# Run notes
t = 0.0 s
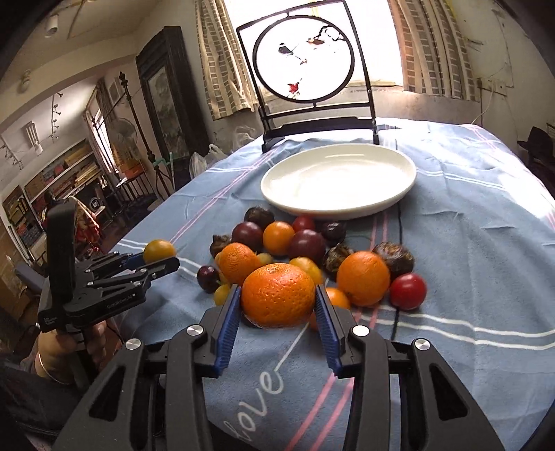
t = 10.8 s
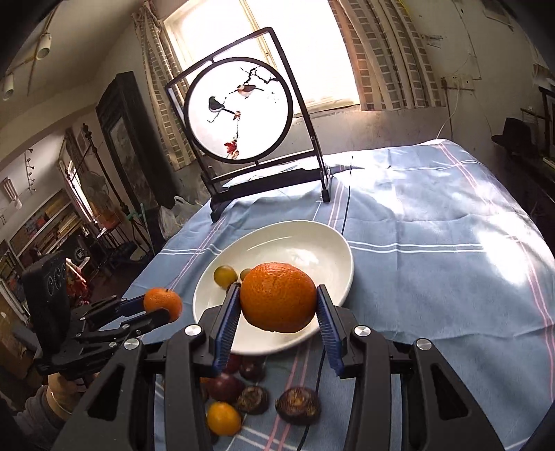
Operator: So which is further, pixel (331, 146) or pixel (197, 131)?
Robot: pixel (331, 146)
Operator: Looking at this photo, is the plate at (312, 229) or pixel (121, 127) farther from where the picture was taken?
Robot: pixel (121, 127)
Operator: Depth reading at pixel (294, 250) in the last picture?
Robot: 37.0 cm
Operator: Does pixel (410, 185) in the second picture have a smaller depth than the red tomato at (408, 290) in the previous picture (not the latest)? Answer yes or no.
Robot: no
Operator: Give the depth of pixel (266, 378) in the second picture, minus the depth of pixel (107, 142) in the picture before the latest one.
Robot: -214.7 cm
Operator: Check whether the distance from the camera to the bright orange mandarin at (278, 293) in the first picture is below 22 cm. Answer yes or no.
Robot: yes
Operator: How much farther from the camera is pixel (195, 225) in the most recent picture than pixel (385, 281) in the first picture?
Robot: 47.4 cm
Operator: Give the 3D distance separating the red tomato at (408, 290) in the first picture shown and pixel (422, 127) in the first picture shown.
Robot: 67.8 cm
